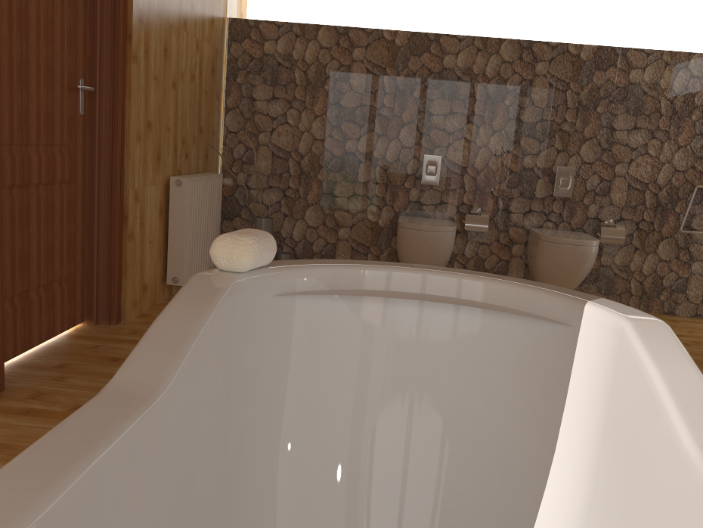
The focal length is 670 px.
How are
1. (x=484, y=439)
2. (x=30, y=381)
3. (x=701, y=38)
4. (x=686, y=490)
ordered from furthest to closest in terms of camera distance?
(x=701, y=38) > (x=30, y=381) > (x=484, y=439) > (x=686, y=490)

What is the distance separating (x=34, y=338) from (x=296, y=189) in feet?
7.31

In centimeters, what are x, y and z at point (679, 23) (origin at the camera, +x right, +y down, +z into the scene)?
(206, -151, 423)

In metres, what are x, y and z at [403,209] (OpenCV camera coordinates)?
(0.35, -0.37, 4.58)

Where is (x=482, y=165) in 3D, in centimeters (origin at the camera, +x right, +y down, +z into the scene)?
(88, -66, 448)

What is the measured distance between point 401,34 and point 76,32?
7.16 feet

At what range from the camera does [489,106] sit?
4415mm

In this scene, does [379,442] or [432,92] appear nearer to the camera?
[379,442]

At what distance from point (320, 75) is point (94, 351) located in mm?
2463

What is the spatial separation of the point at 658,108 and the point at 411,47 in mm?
1637

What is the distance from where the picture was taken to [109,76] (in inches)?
120

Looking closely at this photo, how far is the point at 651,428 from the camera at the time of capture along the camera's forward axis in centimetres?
100

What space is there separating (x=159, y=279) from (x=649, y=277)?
3.17 meters

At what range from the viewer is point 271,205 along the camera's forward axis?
15.3 feet

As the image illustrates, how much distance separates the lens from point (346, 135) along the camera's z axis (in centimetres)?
453

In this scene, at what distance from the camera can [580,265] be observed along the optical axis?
4.08m

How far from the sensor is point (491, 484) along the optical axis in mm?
1403

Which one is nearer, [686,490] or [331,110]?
[686,490]

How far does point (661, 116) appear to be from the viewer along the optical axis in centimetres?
433

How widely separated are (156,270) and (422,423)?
8.21 ft

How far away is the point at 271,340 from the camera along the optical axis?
4.47 feet

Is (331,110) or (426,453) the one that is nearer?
(426,453)

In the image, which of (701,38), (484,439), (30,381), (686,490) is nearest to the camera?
(686,490)
